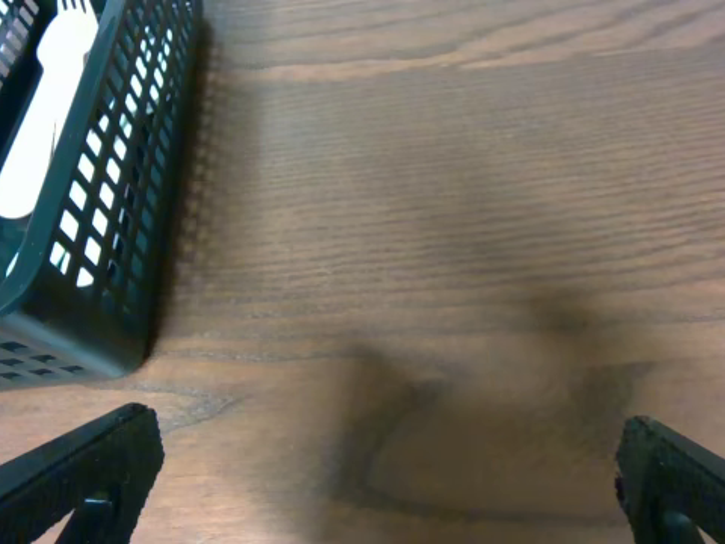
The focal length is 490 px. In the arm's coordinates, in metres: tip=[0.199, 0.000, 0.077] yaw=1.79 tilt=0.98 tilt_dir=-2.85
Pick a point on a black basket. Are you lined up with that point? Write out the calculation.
Black basket: pixel (32, 289)
Where the gripper would land, going straight down: (411, 502)
Error right in the image ~ -0.101 m
Error up in the image ~ 0.046 m
Image right, in the arm's axes = (cos(yaw), sin(yaw)) = (cos(1.79), sin(1.79)) = (-0.217, 0.976)
Image up, in the arm's axes = (-sin(yaw), cos(yaw)) = (-0.976, -0.217)
Move = error right * image right + error up * image up = -0.101 * (-0.217, 0.976) + 0.046 * (-0.976, -0.217) = (-0.023, -0.109) m
Goal = tip + move = (0.199, 0.000) + (-0.023, -0.109) = (0.176, -0.109) m
Length of the move = sqrt((-0.023)**2 + (-0.109)**2) = 0.111 m
Lined up (within 0.02 m)? 0.111 >= 0.02, so no
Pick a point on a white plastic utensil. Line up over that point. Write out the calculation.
White plastic utensil: pixel (73, 29)
Where the gripper would land, going straight down: (411, 502)
Error right in the image ~ -0.212 m
Error up in the image ~ 0.273 m
Image right, in the arm's axes = (cos(yaw), sin(yaw)) = (cos(1.79), sin(1.79)) = (-0.217, 0.976)
Image up, in the arm's axes = (-sin(yaw), cos(yaw)) = (-0.976, -0.217)
Move = error right * image right + error up * image up = -0.212 * (-0.217, 0.976) + 0.273 * (-0.976, -0.217) = (-0.220, -0.266) m
Goal = tip + move = (0.199, 0.000) + (-0.220, -0.266) = (-0.021, -0.266) m
Length of the move = sqrt((-0.220)**2 + (-0.266)**2) = 0.345 m
Already lined up (within 0.02 m)? 0.345 >= 0.02, so no
